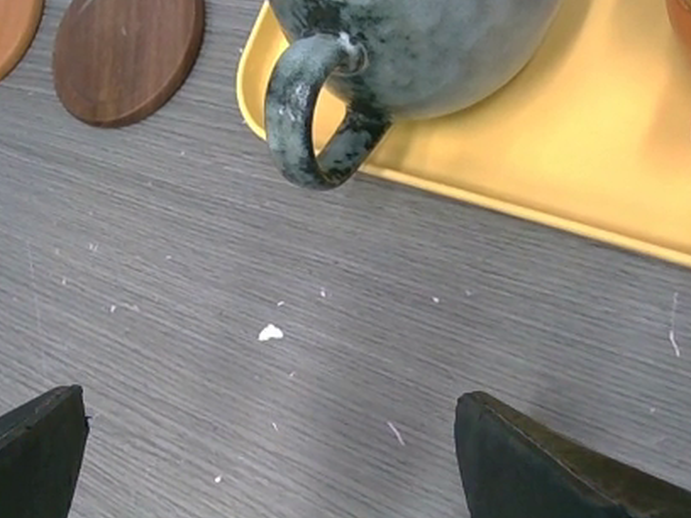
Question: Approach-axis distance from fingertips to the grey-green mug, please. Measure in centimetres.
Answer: 9.9

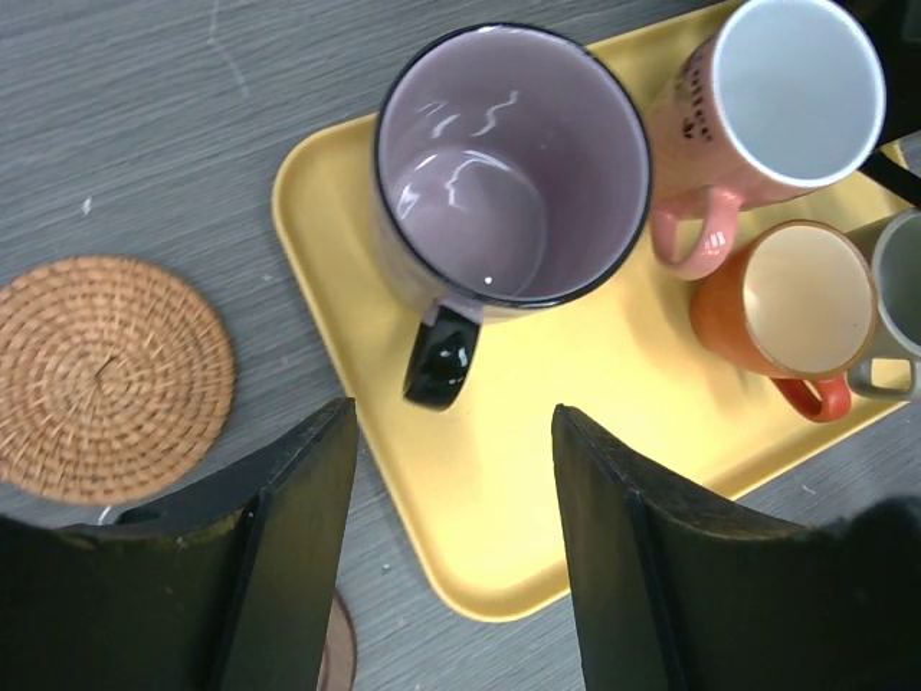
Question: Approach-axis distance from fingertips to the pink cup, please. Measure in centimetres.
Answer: 13.8

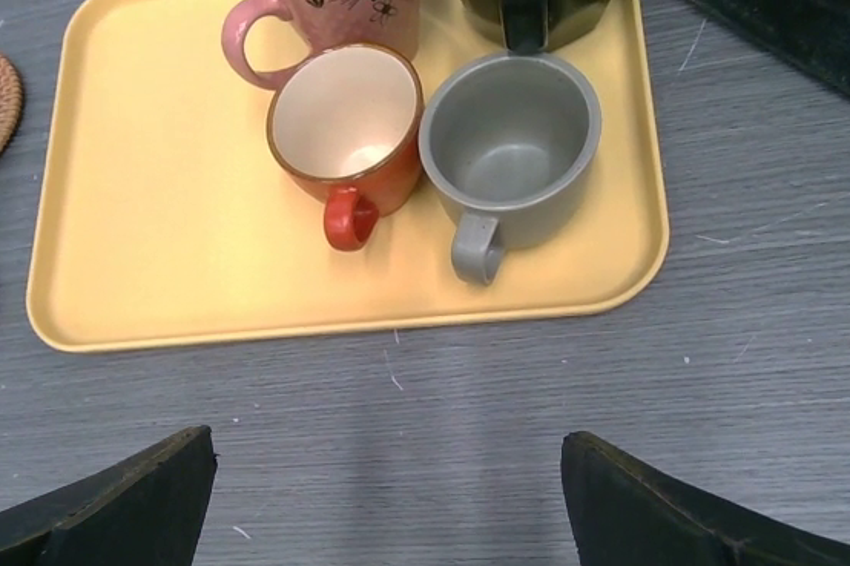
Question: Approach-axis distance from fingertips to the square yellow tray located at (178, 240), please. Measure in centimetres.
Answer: 16.6

